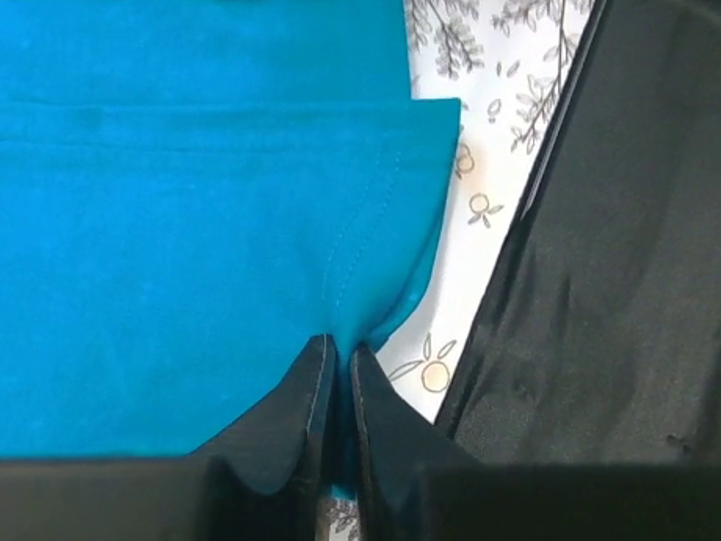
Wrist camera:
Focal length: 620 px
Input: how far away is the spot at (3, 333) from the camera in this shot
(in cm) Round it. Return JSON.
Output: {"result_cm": 17}
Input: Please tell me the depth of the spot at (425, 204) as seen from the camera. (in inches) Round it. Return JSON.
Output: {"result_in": 7}
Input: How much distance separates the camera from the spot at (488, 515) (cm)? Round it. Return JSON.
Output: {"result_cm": 3}
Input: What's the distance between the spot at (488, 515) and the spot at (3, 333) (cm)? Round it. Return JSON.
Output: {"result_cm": 17}
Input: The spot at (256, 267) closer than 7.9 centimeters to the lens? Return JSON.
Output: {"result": false}
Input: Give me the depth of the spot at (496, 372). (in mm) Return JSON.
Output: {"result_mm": 173}
